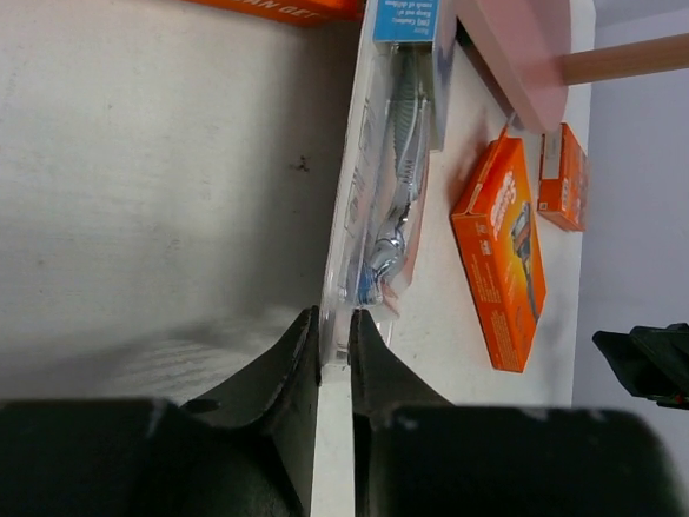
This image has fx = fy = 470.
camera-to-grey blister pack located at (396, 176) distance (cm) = 18.0
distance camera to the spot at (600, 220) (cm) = 78.7
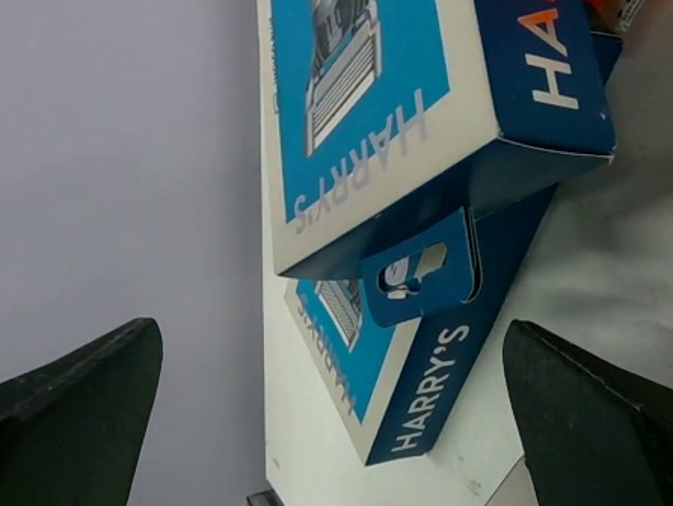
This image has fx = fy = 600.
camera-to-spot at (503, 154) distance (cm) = 11.7
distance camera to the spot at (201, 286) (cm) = 51.7
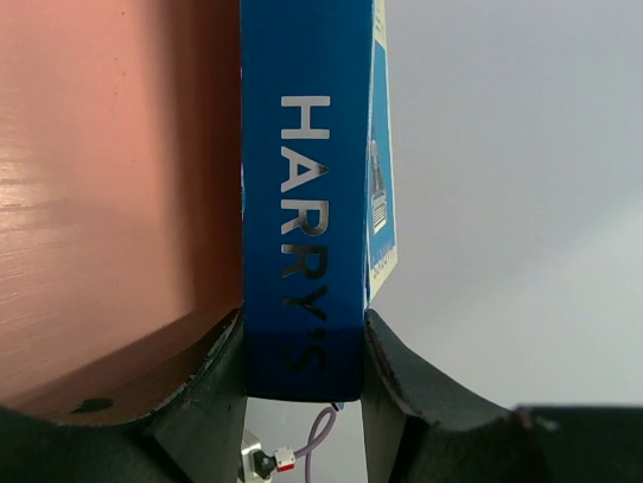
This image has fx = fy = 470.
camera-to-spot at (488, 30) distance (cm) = 66.6
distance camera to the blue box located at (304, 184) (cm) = 12.3
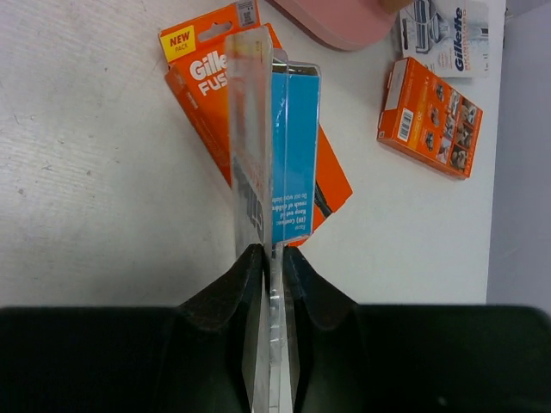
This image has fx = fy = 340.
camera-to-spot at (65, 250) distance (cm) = 22.1
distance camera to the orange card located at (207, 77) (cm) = 25.5
